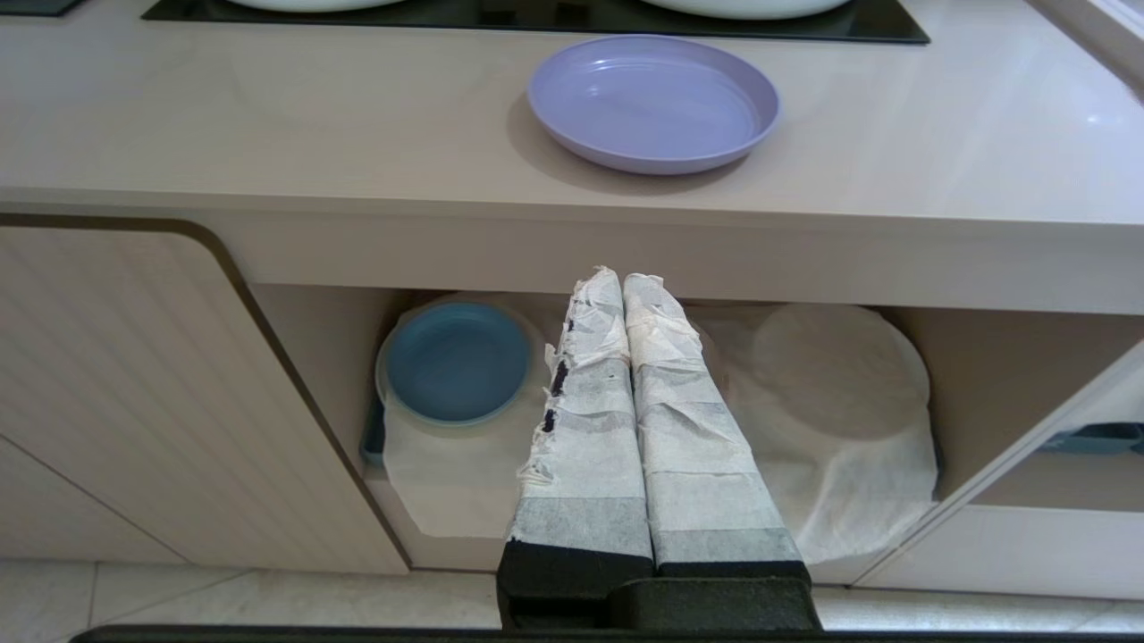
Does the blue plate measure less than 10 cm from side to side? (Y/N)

N

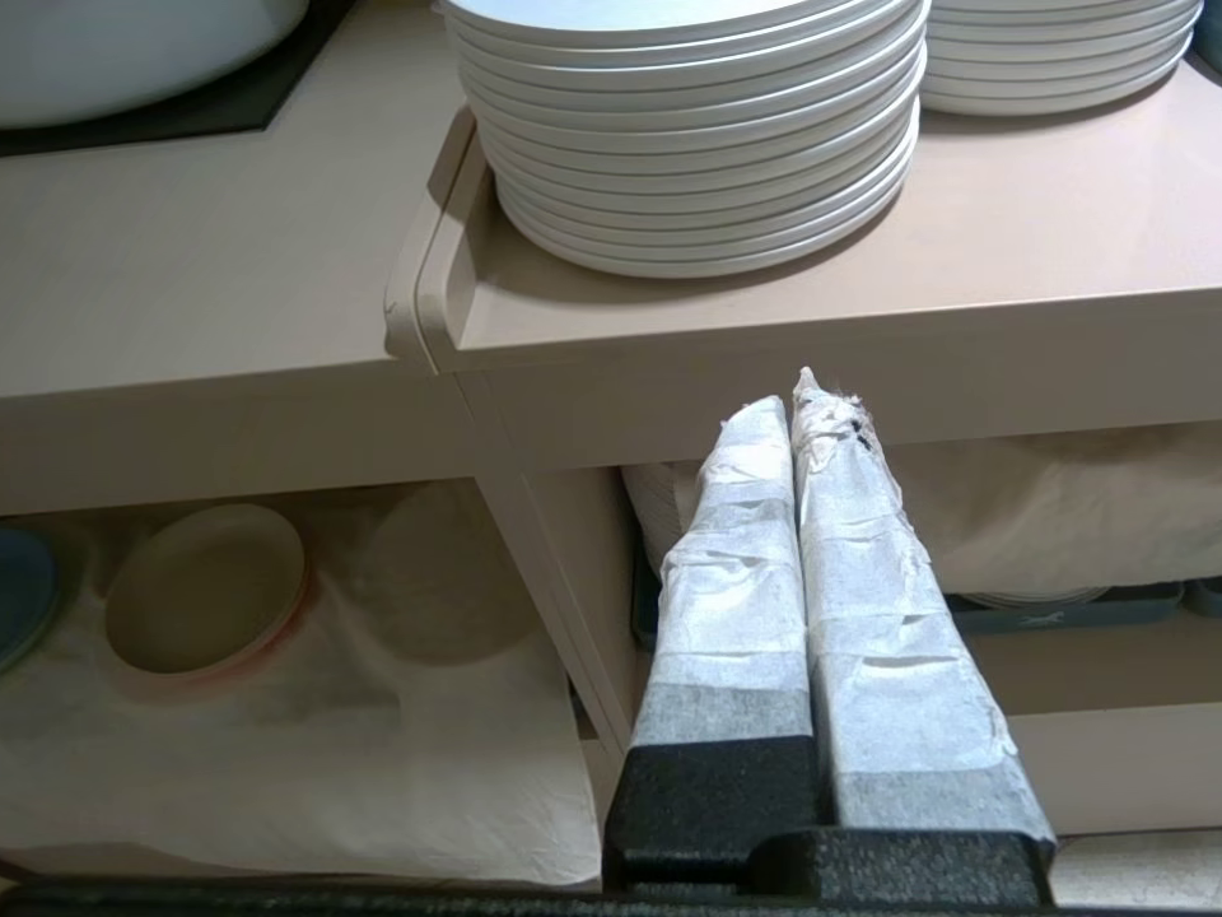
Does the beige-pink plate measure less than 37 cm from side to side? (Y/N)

Y

